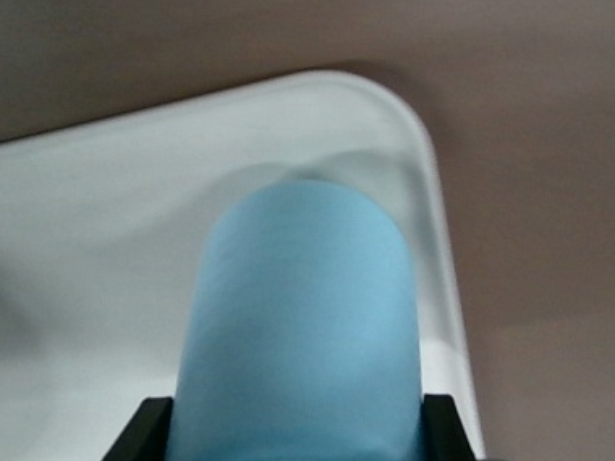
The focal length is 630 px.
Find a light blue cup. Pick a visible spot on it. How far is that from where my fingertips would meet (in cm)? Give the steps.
Where the fingertips would meet: pixel (299, 423), depth ≈ 16.4 cm
Light blue cup: pixel (295, 458), depth ≈ 11.4 cm
Forward = object depth − fingertip depth = 11.4 − 16.4 = -5.0 cm
Right of the fingertips ≈ 0.2 cm
Down from the fingertips ≈ -1.3 cm
Straight-line distance = √(forward² + right² + down²) = √((-5.0)² + 0.2² + (-1.3)²) = 5.2 cm
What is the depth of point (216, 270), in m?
0.170
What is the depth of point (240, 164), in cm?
21.0
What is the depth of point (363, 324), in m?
0.146
